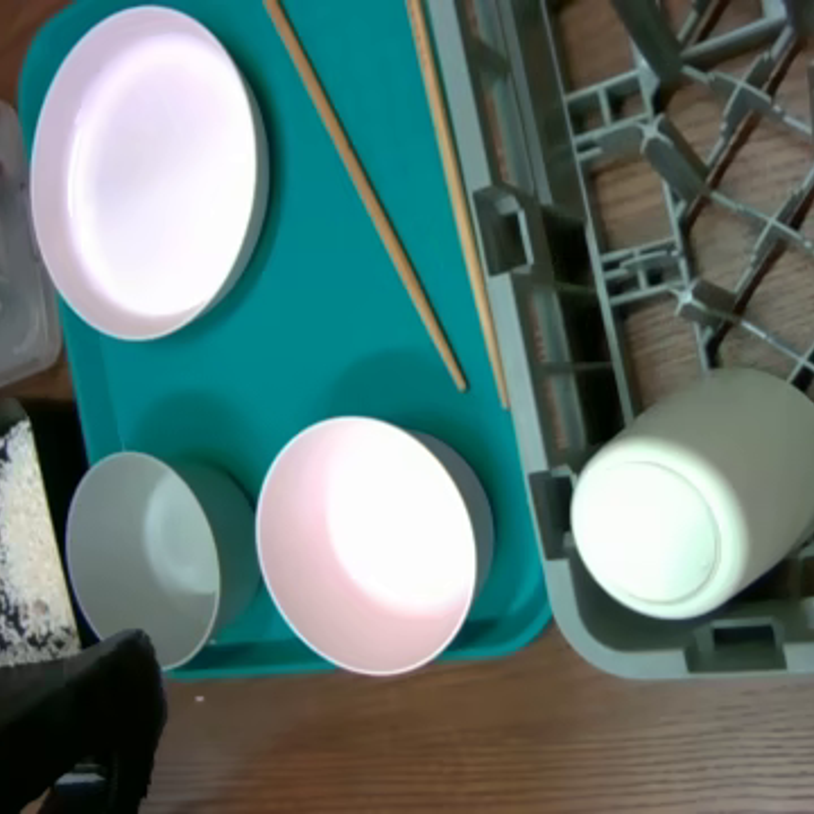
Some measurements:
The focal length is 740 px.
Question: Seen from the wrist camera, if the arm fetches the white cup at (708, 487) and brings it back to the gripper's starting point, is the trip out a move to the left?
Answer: No

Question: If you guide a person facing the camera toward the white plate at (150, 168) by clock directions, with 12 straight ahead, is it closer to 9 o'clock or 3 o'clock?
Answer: 3 o'clock

